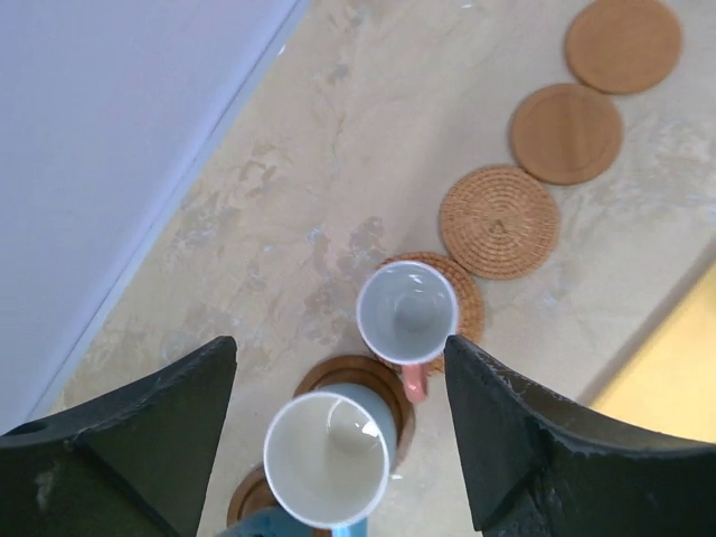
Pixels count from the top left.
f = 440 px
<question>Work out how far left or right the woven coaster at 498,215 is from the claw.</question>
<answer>right 0.125m</answer>
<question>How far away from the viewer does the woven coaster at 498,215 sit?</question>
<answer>0.373m</answer>
